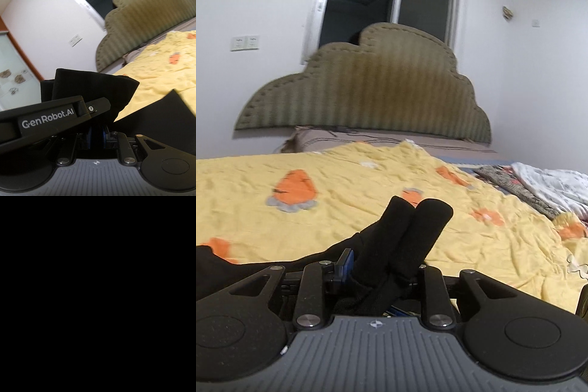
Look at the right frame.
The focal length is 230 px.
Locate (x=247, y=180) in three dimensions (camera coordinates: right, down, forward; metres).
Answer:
(-0.345, -0.040, 0.453)

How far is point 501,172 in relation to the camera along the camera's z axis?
0.978 m

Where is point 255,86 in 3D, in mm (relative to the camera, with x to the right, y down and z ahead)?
(-789, -655, 1015)

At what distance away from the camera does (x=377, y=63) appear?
1.268m

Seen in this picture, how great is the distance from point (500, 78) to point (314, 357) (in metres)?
2.429

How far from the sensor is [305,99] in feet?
3.863

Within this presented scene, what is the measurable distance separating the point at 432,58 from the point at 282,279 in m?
1.747

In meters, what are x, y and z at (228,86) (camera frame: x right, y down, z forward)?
(-0.941, -0.659, 0.923)

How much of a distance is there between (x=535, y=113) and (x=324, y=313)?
2.139 metres

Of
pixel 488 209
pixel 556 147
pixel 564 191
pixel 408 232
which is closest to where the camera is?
pixel 408 232

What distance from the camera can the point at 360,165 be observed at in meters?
0.662

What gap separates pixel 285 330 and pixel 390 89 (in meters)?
1.544

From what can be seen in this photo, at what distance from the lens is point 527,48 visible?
1459 millimetres

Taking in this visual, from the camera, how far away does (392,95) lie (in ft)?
4.651

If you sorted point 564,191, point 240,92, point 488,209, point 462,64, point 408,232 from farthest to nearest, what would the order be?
point 462,64, point 240,92, point 564,191, point 488,209, point 408,232

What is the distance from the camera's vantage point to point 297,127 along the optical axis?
119.5cm

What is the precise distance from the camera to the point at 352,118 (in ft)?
4.520

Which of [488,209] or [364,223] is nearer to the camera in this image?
[364,223]

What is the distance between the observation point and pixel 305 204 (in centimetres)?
40.9

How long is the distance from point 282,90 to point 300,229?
44.18 inches

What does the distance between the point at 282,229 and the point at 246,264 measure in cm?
10.7

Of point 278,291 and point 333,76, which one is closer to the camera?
point 278,291

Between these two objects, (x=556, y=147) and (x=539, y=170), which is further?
(x=556, y=147)
